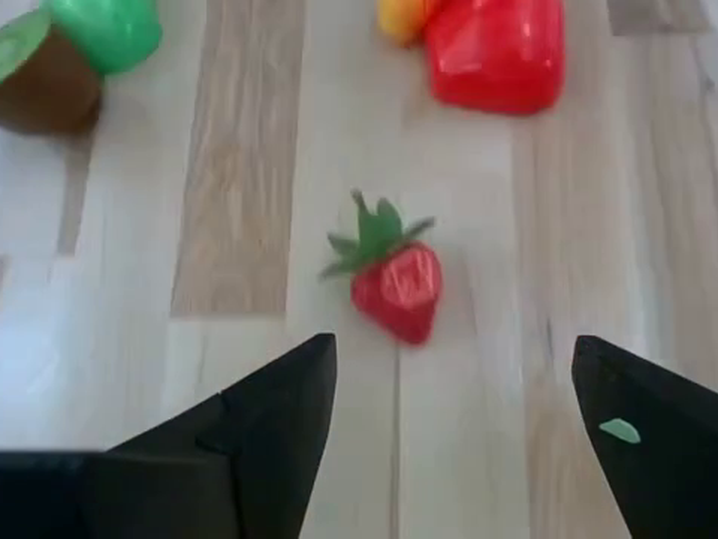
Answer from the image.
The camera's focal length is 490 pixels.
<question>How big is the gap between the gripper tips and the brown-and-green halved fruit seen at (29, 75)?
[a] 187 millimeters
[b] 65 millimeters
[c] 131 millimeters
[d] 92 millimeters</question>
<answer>a</answer>
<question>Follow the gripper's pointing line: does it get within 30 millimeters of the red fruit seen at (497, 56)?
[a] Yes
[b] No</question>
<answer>b</answer>
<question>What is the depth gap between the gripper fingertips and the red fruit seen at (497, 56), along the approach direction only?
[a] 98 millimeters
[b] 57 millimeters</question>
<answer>a</answer>
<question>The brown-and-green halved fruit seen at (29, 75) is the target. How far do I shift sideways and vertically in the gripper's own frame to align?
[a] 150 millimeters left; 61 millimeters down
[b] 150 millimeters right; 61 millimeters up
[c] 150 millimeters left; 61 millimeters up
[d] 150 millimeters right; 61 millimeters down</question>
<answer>c</answer>
